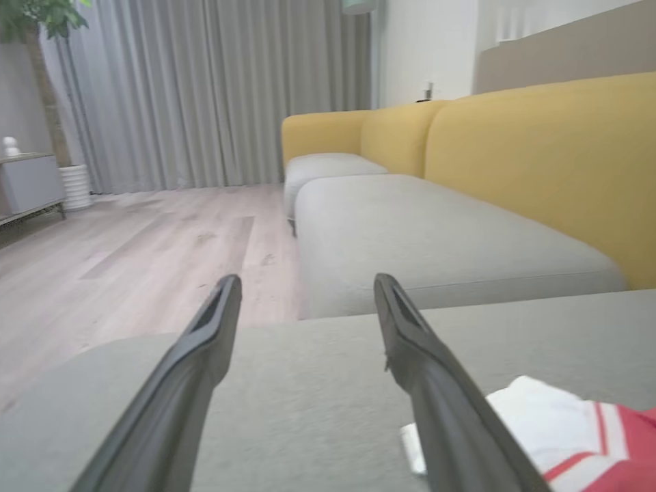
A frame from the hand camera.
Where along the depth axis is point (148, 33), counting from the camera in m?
3.06
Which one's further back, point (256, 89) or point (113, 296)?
point (256, 89)
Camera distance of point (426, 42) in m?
2.20
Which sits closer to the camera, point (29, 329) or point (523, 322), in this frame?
point (523, 322)
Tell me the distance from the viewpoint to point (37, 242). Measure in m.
1.93
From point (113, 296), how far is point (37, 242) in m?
1.19
